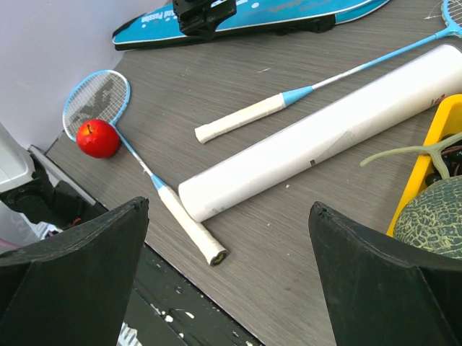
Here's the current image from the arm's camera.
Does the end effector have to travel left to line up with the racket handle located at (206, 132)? yep
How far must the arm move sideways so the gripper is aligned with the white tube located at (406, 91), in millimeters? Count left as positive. -221
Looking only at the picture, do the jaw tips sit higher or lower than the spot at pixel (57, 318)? higher
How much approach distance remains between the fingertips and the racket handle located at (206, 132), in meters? 0.283
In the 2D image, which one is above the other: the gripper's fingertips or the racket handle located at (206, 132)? the racket handle located at (206, 132)
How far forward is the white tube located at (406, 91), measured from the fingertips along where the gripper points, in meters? 0.223
